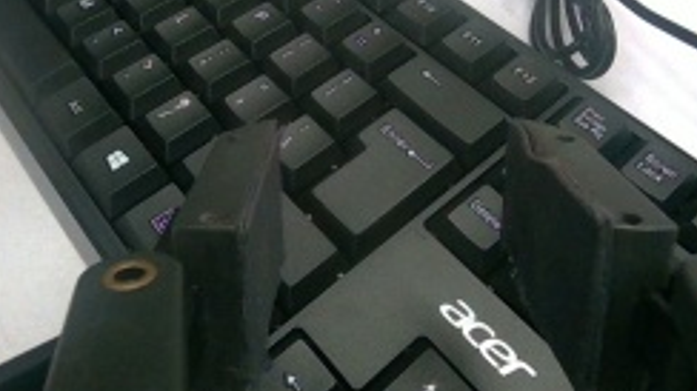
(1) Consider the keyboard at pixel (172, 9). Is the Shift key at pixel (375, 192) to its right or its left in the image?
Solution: right
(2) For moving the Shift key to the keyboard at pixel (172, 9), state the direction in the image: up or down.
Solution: up
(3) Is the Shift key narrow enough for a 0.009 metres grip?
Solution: No
